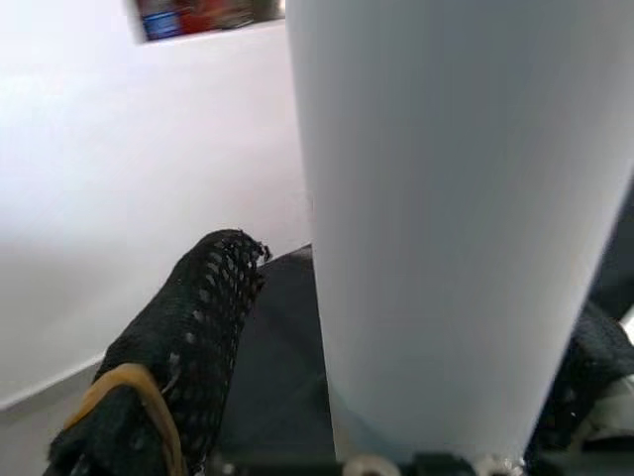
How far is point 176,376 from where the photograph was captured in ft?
0.20

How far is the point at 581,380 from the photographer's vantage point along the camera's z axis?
2.41 inches

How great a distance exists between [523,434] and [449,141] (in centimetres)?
4.9

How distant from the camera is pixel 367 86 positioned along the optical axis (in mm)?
44

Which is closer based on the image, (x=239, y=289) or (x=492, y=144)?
(x=492, y=144)

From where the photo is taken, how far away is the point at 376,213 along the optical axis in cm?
5.3

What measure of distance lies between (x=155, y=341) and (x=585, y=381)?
6.6 cm

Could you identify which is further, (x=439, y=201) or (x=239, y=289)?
(x=239, y=289)

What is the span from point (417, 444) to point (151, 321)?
1.81 inches

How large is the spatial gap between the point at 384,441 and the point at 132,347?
42mm

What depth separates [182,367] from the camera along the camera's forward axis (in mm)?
62

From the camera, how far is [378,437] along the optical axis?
0.212ft

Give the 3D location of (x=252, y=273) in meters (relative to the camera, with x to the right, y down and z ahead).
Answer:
(-0.015, 0.008, 0.089)

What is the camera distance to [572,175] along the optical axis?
4.8cm

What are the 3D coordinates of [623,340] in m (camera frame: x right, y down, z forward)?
(0.049, 0.017, 0.064)

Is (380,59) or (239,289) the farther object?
(239,289)

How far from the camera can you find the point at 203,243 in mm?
85

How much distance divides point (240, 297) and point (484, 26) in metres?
0.06

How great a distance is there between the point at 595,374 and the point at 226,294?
2.45 inches

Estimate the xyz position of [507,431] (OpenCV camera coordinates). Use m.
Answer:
(0.029, 0.030, 0.061)

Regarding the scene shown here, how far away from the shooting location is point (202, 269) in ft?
0.25
